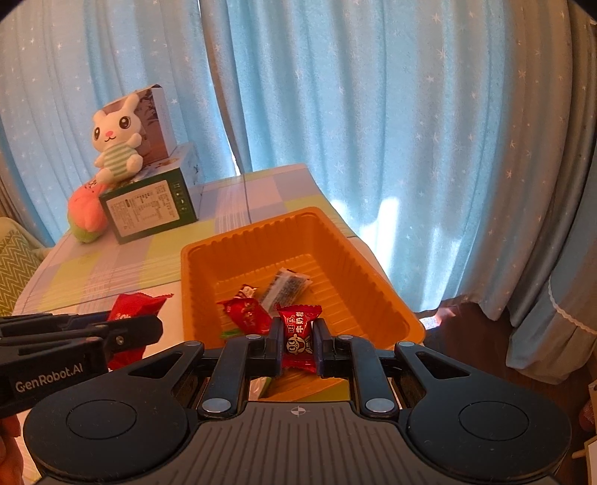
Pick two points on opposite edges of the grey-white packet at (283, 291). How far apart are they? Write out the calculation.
Physical span ≈ 3.9 cm
Opposite edges: (272, 281), (294, 300)
Span in the image = √((294 − 272)² + (300 − 281)²) = 29 px
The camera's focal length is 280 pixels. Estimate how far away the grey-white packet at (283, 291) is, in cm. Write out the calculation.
Distance from the camera = focal length × physical span ÷ span in the image = 280 × 3.9 ÷ 29 = 37.7 cm
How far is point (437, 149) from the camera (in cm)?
70.5
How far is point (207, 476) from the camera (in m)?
0.035
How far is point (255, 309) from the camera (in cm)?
29.5
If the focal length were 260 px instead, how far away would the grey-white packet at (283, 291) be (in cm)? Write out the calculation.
Distance from the camera = focal length × physical span ÷ span in the image = 260 × 3.9 ÷ 29 = 35.0 cm
